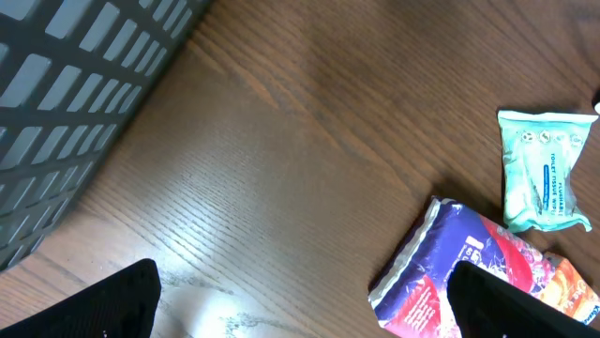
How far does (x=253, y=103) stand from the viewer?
0.975ft

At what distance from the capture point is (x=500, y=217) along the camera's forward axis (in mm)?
326

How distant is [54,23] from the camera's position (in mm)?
134

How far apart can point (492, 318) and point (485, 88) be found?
11.86 inches

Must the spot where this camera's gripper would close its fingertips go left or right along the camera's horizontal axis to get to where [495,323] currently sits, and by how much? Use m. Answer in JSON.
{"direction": "right", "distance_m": 0.048}

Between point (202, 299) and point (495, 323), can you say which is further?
point (202, 299)

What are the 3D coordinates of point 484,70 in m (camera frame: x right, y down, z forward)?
(0.187, -0.102, 0.310)

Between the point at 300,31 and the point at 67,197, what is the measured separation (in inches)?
10.21

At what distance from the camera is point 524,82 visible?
314mm

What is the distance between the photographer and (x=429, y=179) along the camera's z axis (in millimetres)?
317

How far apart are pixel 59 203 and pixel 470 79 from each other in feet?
1.317

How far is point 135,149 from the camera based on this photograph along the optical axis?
0.293 m

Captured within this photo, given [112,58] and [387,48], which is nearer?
[112,58]

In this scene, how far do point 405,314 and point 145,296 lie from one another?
0.246 metres

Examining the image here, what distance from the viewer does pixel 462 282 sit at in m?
0.087

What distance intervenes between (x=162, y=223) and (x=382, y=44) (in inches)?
11.10

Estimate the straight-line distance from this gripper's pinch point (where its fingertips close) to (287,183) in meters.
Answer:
0.213

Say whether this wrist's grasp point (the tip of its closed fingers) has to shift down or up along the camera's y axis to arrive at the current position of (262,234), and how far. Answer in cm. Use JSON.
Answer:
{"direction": "down", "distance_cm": 3.2}

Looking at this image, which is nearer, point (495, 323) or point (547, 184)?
point (495, 323)

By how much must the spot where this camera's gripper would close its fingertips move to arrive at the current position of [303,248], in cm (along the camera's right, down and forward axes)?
(0.2, 4.7, 21.9)

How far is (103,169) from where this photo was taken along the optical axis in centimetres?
29.2

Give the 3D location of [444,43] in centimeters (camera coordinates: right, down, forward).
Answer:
(14.4, -12.7, 30.5)

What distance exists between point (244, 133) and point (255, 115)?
21 millimetres

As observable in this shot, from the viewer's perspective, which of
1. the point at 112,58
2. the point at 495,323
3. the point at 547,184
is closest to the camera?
the point at 495,323

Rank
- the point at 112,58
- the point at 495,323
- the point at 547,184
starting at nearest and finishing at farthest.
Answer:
the point at 495,323
the point at 112,58
the point at 547,184

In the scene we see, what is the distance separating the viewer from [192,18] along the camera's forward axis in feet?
0.893

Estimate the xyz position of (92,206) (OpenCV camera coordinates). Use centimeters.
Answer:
(-20.5, 3.5, 29.5)
